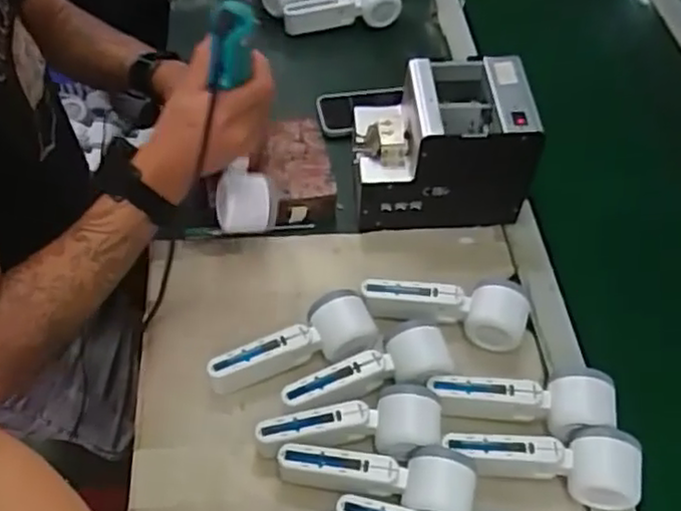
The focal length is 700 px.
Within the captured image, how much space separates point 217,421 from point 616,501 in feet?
1.164

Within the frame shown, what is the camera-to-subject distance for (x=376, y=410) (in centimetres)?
63.3

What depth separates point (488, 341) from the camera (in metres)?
0.702

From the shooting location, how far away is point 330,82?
1015 mm

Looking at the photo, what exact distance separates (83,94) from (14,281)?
883 millimetres

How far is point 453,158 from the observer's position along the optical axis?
0.716 m

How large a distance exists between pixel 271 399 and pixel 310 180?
25.5 centimetres

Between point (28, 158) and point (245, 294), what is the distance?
10.06 inches

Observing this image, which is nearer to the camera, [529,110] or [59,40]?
[529,110]

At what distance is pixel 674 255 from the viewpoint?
2.946ft

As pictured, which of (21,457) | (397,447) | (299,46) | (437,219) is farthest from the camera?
(299,46)

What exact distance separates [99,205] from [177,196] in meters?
0.072

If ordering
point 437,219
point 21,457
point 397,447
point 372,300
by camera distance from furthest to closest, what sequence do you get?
point 437,219 → point 372,300 → point 397,447 → point 21,457

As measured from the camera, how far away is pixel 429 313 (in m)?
0.707

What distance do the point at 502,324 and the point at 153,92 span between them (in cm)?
46.4

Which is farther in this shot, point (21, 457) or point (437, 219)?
point (437, 219)

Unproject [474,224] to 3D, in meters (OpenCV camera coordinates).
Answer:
(0.151, -0.035, 0.799)

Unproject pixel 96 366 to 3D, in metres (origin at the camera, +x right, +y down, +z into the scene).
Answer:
(-0.288, 0.132, 0.809)

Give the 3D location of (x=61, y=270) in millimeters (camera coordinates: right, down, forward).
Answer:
(-241, 13, 591)

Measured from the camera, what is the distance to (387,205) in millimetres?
764

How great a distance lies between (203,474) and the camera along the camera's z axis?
24.90 inches

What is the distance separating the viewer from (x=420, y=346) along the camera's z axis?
2.158ft

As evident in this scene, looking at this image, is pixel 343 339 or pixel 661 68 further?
pixel 661 68
